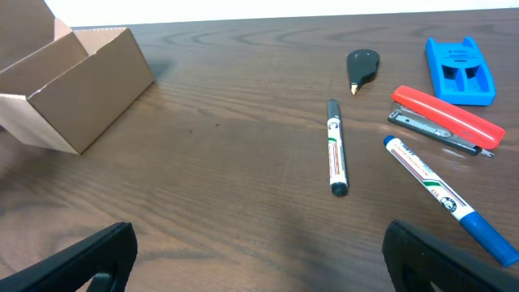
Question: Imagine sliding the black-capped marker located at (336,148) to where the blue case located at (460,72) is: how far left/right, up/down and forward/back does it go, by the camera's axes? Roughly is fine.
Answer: right 16 centimetres, up 9 centimetres and forward 4 centimetres

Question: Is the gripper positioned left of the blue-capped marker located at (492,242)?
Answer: yes

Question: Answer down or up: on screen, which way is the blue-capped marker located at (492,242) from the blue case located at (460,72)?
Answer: down

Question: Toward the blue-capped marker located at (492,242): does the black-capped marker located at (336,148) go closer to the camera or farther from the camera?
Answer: closer

